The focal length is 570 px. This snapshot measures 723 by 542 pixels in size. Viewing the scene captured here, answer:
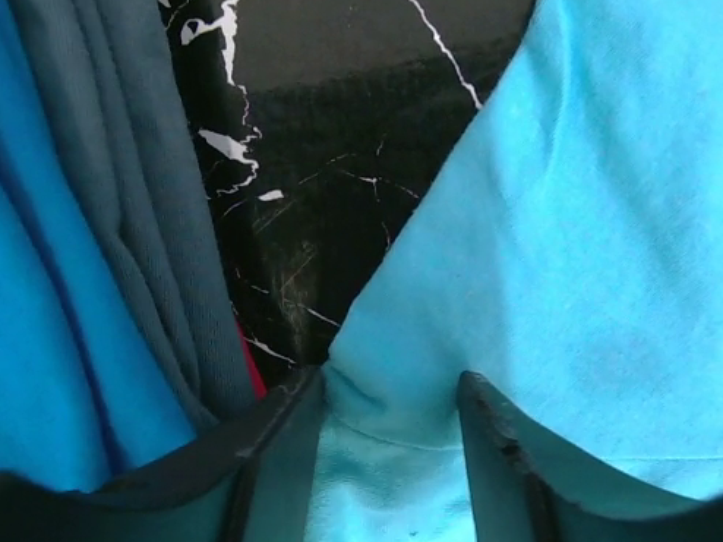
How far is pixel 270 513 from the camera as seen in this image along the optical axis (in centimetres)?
8.0

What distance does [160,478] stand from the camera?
0.244 feet

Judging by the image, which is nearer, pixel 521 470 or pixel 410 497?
pixel 521 470

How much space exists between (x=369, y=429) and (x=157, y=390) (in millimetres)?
59

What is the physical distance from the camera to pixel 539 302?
0.456ft

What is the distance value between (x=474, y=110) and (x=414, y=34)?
0.072 ft

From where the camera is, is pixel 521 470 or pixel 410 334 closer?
pixel 521 470

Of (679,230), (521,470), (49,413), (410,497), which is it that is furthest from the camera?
(410,497)

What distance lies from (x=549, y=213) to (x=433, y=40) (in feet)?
0.158

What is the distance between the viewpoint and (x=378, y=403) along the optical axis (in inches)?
5.78

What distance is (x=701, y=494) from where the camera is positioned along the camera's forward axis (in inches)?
5.62

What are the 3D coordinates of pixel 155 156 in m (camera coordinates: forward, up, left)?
(0.125, 0.024, 0.043)

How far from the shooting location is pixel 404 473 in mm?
150

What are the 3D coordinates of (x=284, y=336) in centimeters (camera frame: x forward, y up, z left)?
(15.5, -1.8, 2.1)

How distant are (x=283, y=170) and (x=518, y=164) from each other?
0.057 meters

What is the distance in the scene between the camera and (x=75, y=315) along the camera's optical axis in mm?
106

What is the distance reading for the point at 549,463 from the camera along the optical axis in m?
0.081

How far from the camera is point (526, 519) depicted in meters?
0.066

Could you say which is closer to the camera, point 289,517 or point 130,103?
point 289,517

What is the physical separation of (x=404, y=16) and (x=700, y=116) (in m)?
0.070

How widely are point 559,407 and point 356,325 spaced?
0.057 meters

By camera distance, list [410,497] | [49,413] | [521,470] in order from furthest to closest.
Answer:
[410,497] → [49,413] → [521,470]

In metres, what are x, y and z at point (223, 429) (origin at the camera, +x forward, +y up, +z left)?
(0.097, -0.027, 0.024)
